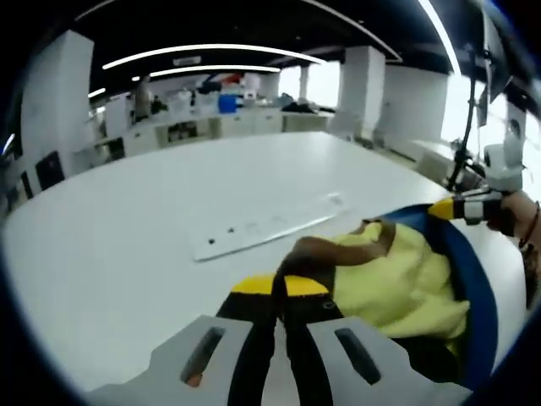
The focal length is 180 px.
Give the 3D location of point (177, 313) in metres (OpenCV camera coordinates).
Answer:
(-0.098, 0.113, 0.131)

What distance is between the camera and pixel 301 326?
6.0 centimetres

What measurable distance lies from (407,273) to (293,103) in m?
2.632

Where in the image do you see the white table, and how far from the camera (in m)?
(126, 245), 0.190 m

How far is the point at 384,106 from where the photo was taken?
360.4 cm

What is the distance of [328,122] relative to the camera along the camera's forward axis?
219.4cm

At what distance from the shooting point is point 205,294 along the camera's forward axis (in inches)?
6.14

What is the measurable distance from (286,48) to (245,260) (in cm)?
580.1

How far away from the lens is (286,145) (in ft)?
2.097

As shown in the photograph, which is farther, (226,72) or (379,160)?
(226,72)

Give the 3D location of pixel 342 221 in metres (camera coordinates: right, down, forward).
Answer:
(0.106, 0.036, 0.275)

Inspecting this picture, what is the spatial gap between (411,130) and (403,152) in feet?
1.978

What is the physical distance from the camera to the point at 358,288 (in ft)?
0.356

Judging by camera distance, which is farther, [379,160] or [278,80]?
[278,80]

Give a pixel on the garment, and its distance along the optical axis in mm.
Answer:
(385,283), 109 mm

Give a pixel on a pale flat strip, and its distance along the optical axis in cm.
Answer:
(266, 230), 24.9 cm

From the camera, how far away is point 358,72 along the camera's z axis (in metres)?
3.028

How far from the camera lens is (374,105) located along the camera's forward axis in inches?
129.44

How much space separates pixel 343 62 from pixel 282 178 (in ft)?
17.512

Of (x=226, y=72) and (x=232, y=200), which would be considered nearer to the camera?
(x=232, y=200)
